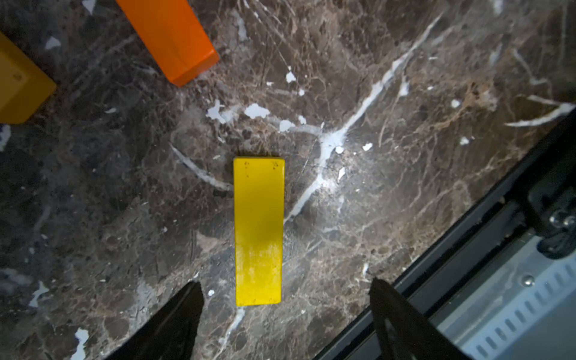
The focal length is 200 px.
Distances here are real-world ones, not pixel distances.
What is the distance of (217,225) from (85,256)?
0.275 feet

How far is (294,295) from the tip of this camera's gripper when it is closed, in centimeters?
6.6

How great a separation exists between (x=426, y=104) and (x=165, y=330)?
0.180 m

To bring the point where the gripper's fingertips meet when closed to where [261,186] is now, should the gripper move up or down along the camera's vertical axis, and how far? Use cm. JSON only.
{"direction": "up", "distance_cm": 4.4}

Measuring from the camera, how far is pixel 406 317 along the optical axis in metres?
0.069

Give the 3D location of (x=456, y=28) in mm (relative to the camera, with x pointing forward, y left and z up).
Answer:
(131, -113, 89)

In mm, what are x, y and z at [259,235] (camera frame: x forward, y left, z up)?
(125, 15, -35)

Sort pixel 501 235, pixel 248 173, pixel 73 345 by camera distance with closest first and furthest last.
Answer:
pixel 248 173 < pixel 73 345 < pixel 501 235

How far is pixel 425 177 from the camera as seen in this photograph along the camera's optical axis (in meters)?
0.146

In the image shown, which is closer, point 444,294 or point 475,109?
point 475,109

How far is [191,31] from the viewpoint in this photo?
0.102 m

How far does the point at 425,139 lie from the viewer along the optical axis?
141 mm

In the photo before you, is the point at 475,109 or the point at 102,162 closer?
the point at 102,162

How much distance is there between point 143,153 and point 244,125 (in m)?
0.062

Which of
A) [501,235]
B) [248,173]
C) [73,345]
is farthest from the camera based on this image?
[501,235]

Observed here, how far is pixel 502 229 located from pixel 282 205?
0.594 feet

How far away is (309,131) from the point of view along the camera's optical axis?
131 mm

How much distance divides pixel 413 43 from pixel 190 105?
0.145 meters

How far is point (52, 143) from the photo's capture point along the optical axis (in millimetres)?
115

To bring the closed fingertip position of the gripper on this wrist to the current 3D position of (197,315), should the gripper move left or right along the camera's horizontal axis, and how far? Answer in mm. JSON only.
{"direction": "left", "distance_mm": 39}

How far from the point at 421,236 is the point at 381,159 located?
0.068 meters

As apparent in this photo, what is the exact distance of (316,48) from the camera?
12.3 centimetres

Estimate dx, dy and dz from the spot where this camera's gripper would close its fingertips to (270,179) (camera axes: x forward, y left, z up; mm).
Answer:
(24, 8, 48)

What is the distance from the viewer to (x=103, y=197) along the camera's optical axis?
0.124 m

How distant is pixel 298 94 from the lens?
4.98 inches

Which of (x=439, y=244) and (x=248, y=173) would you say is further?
(x=439, y=244)

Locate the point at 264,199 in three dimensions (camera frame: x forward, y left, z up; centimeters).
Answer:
(12.1, 1.1, -1.4)
